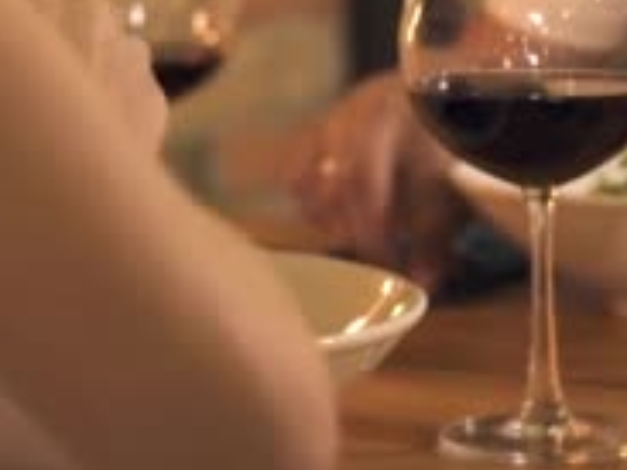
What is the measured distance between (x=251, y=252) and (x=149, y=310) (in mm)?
65

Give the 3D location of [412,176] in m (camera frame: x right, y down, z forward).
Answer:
(0.06, -0.04, 1.93)

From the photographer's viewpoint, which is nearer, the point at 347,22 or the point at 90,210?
the point at 90,210

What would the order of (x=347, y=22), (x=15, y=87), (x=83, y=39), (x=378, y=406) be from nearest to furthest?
(x=15, y=87), (x=83, y=39), (x=378, y=406), (x=347, y=22)

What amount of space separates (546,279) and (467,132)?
8 cm

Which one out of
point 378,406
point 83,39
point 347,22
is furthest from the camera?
point 347,22

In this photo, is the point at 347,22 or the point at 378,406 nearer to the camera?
the point at 378,406

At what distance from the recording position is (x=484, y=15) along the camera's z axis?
1388 mm

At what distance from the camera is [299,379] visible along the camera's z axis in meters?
0.94

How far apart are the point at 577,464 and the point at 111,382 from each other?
0.51m

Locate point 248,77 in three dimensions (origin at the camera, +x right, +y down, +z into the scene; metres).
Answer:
(-0.08, -0.19, 3.54)

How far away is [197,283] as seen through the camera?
902mm

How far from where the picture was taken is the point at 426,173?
1.92m

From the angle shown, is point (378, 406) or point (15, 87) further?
point (378, 406)

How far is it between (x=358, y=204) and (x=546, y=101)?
0.53m

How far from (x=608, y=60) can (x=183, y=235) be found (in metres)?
0.54

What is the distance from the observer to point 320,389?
95 cm

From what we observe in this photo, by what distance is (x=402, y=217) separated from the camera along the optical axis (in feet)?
6.26

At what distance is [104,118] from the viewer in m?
0.88

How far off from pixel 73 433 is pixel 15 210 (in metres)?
0.09

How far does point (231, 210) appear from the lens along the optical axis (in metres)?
3.54

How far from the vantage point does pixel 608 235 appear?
5.47 ft

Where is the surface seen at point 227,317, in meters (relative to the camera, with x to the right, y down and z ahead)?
(-0.03, 0.03, 0.91)
